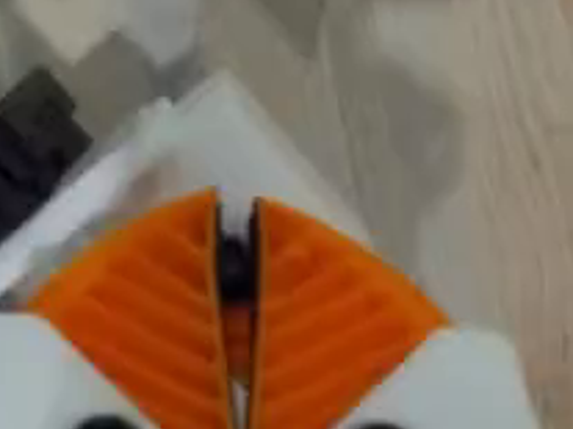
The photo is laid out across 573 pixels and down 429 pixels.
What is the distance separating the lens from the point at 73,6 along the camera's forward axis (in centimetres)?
36.7

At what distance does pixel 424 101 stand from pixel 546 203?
62 mm

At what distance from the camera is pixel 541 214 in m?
0.396

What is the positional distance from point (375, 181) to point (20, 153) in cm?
21.1

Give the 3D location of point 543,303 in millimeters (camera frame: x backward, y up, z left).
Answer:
(-406, -34, -100)

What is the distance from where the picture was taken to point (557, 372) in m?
0.414

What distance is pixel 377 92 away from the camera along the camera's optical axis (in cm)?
38.1

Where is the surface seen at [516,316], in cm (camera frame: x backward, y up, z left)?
(-40.7, -4.0, -9.0)

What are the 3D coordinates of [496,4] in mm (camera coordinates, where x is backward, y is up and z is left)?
(-373, 77, -76)

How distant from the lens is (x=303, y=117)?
38.2 cm

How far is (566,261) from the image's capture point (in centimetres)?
40.1

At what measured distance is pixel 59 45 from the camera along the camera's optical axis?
37.1cm

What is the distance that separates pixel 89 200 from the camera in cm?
18.8

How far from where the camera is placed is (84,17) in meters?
0.368
